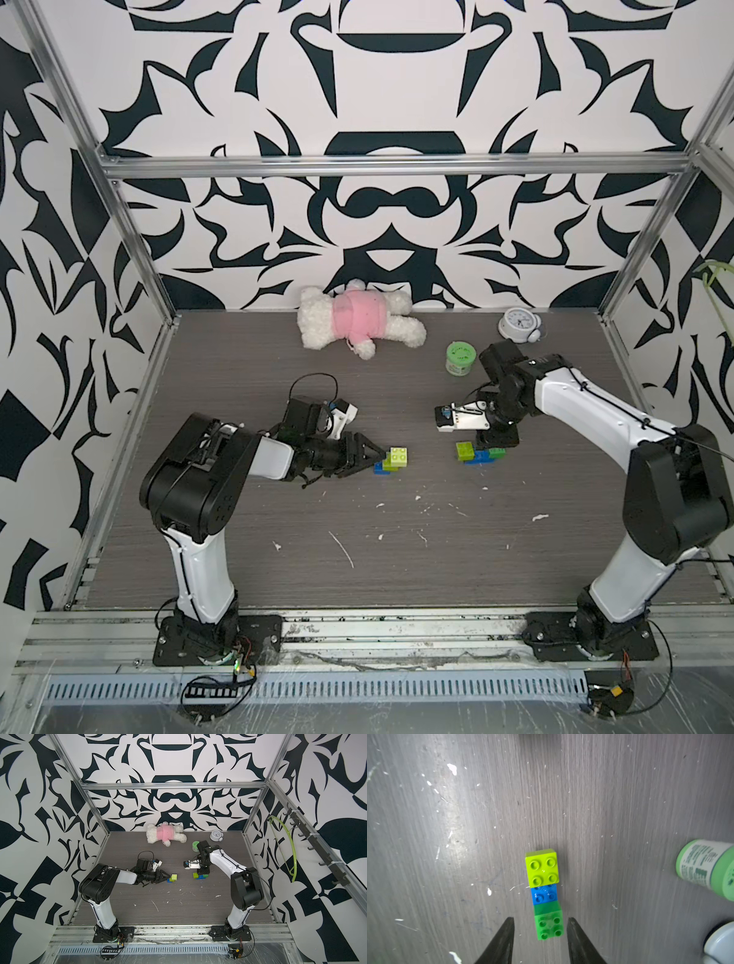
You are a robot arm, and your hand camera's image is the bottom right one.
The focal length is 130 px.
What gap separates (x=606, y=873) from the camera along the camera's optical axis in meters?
0.186

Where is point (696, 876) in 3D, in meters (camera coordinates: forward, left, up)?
(0.175, -0.207, -0.034)

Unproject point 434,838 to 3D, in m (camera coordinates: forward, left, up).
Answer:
(0.149, 0.127, 0.012)

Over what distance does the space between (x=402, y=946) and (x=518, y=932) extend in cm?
15.1

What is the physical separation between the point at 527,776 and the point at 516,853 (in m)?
0.085

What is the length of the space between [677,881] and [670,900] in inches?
1.27

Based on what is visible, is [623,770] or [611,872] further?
[611,872]

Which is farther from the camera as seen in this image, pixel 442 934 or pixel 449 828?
pixel 442 934

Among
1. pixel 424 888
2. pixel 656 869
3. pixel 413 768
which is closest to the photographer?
pixel 413 768

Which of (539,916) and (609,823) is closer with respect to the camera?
(539,916)

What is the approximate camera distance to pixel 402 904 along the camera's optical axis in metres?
0.159

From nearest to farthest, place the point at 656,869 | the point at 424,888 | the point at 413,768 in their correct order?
the point at 413,768, the point at 424,888, the point at 656,869

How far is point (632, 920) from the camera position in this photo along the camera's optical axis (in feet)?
0.693

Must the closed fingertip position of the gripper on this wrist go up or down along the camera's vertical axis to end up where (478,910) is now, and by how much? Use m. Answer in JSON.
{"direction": "down", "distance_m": 0.025}

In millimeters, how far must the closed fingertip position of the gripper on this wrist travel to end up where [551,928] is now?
59

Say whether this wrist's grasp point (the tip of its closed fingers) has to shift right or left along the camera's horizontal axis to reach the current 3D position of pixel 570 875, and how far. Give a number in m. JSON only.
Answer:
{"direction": "right", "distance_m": 0.035}

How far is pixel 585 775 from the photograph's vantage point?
15.5 cm

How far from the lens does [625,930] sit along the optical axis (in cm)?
21.4

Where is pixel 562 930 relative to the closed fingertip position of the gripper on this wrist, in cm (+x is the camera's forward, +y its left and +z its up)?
(5.0, -1.9, -3.4)

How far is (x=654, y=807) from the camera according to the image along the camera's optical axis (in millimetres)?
175

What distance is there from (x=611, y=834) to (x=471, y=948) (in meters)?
0.246

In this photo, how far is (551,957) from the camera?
0.205 meters

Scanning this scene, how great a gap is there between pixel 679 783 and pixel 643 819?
6.3 cm

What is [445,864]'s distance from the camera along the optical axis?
0.156m

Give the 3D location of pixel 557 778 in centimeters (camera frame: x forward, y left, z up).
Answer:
(15.1, -1.5, 7.8)

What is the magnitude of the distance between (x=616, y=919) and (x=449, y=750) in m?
0.302

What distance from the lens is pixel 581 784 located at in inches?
6.14
